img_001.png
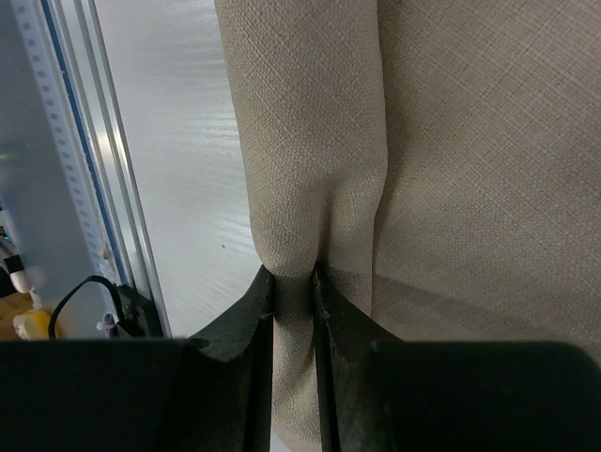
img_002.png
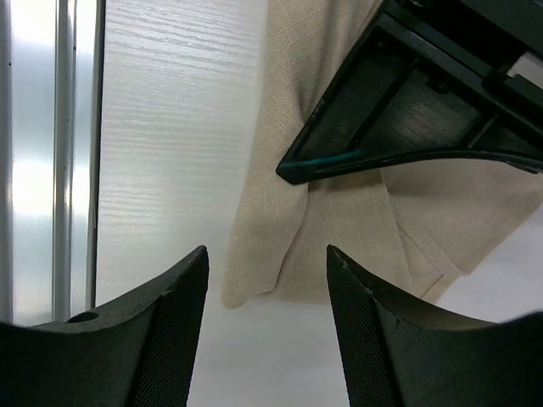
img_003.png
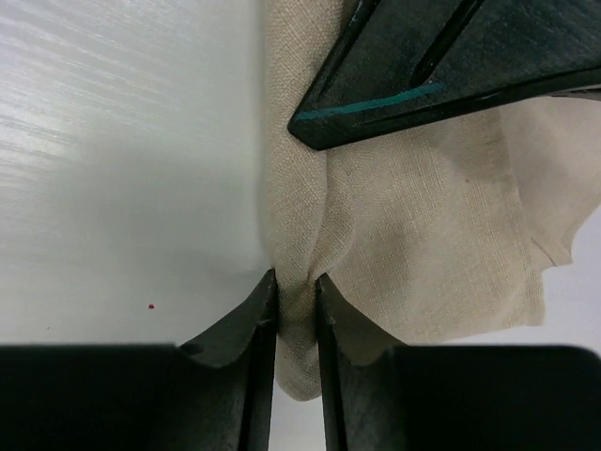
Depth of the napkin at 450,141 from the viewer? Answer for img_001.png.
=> 10.6 cm
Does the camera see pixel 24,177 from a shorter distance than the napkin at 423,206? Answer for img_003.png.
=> yes
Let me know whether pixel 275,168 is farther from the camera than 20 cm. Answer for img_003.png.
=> no
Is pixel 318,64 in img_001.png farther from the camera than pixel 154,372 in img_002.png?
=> yes
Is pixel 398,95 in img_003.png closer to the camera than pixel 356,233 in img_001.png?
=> yes
